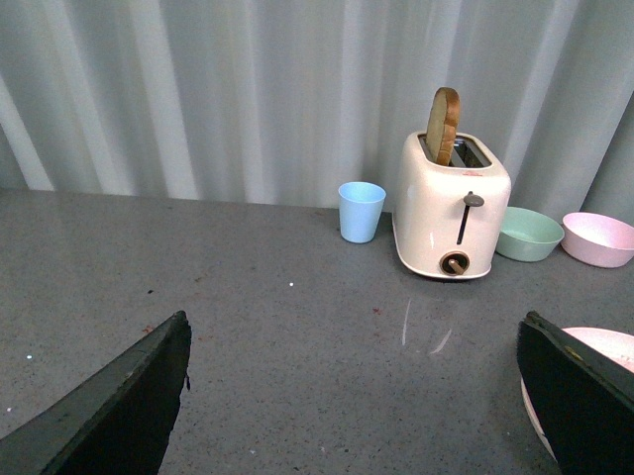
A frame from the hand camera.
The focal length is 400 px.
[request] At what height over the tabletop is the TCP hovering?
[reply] The fingertips are 27.4 centimetres off the tabletop.
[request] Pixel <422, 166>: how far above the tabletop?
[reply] Measured up from the tabletop, pixel <422, 166> is at 16.1 centimetres.
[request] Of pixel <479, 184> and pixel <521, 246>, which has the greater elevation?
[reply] The one that's higher is pixel <479, 184>.
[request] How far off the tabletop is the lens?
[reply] The camera is 34.5 centimetres above the tabletop.
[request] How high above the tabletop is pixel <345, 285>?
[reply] Pixel <345, 285> is 0.0 centimetres above the tabletop.
